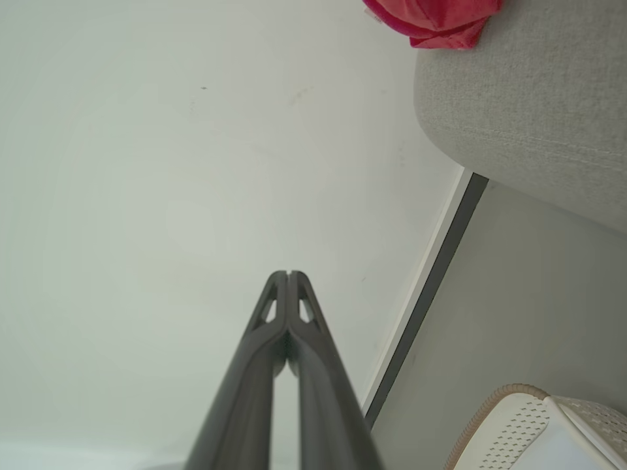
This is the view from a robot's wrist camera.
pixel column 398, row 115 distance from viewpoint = 63 cm
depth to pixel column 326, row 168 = 65 cm
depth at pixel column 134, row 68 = 53 cm
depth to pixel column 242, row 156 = 61 cm
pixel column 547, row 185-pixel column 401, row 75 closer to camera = pixel column 547, row 185
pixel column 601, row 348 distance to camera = 44 cm
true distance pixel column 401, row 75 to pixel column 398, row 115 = 7 cm
